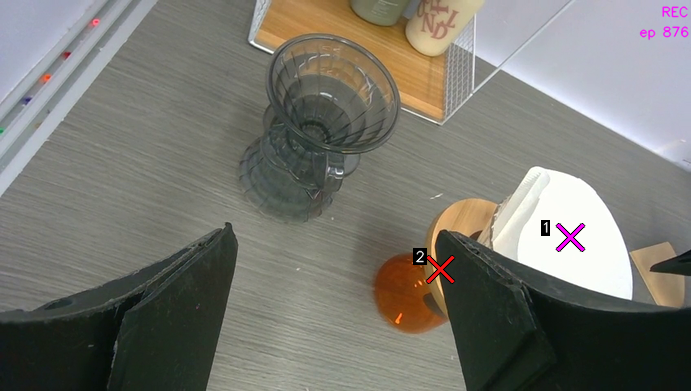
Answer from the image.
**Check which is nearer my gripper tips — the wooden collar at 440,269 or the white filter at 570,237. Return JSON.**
{"estimate": "wooden collar"}

